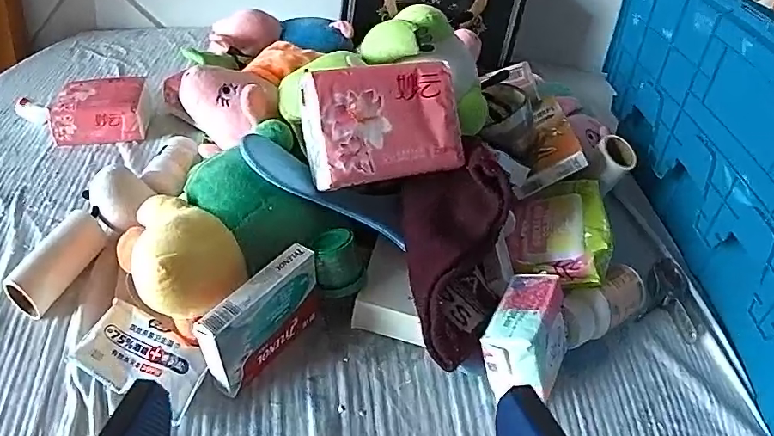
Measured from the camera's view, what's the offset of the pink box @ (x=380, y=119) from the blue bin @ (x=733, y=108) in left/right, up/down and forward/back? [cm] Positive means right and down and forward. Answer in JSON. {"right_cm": -37.5, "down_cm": 5.0, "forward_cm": -4.3}
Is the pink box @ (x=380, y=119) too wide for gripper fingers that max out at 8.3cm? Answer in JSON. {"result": true}
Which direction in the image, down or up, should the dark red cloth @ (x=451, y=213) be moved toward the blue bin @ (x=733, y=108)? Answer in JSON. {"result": "up"}
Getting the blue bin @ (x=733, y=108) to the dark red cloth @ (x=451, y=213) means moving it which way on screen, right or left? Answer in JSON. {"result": "left"}
